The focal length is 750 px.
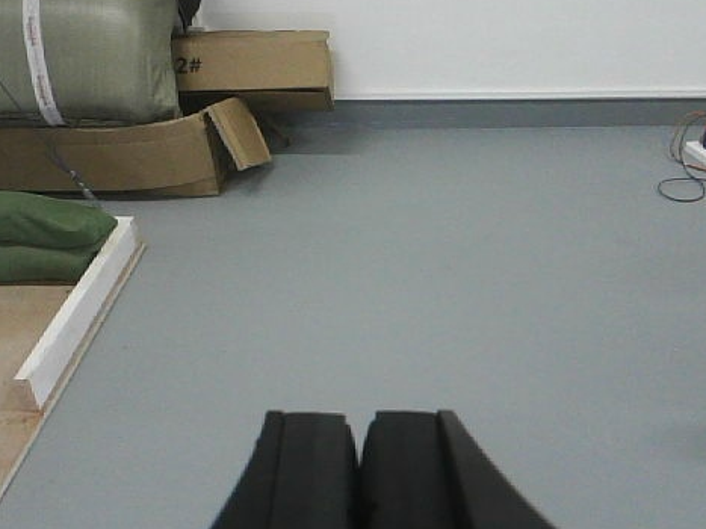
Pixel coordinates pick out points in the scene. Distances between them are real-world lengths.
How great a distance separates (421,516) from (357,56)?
261.5 centimetres

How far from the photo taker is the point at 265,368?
5.135ft

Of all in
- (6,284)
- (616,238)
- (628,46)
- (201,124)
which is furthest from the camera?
(628,46)

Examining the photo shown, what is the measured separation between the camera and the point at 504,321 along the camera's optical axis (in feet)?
5.55

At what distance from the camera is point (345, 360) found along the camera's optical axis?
62.30 inches

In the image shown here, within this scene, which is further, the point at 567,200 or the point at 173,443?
the point at 567,200

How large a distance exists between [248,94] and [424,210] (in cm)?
69.1

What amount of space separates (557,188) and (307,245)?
804mm

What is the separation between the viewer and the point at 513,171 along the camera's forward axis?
2.38 meters

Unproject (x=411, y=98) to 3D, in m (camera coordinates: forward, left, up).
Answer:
(2.672, -0.210, 0.591)

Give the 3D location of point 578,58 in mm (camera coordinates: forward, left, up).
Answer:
(2576, -771, 708)

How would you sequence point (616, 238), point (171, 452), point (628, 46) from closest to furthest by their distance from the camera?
point (171, 452), point (616, 238), point (628, 46)

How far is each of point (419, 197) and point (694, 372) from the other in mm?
971

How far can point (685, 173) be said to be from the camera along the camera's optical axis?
7.687 feet

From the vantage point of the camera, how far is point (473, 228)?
206.1cm

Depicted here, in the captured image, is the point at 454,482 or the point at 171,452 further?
the point at 171,452

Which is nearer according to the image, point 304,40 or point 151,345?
point 151,345

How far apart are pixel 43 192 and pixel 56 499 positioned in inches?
50.15

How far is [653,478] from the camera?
128.6 centimetres

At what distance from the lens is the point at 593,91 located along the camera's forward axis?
263.4cm

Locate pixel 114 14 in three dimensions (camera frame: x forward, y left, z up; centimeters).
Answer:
(208.0, 65.5, 68.8)

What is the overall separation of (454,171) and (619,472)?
128.8 centimetres

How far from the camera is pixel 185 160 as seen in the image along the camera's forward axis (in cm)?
220.4
